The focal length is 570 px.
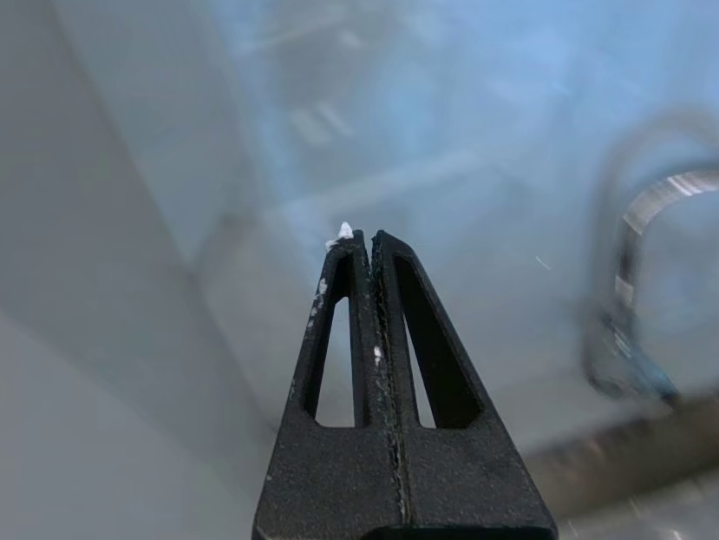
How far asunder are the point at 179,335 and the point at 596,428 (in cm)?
48.1

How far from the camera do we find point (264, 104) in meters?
0.437

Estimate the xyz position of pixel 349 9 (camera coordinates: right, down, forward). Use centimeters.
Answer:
(-0.8, -19.0, 41.9)

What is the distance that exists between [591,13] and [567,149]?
11.6cm

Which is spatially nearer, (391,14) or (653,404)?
(391,14)

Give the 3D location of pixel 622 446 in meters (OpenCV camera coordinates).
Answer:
(0.309, 0.210, 0.694)

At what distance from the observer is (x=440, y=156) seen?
19.91 inches

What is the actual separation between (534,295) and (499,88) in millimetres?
244

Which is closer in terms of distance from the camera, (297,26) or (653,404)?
(297,26)

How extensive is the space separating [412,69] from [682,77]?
262 millimetres

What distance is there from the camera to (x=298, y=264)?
1.715ft

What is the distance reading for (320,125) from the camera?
1.506ft

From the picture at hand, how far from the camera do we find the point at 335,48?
0.430m

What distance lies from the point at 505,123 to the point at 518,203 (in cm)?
8.5

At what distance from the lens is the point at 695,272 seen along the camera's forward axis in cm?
69.3

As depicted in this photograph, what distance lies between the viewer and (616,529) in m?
0.764

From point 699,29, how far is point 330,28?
12.98 inches

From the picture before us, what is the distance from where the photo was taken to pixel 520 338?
0.667m

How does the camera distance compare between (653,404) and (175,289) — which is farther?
(653,404)

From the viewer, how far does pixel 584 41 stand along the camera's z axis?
48.7 cm

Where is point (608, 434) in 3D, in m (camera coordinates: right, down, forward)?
(0.284, 0.189, 0.671)
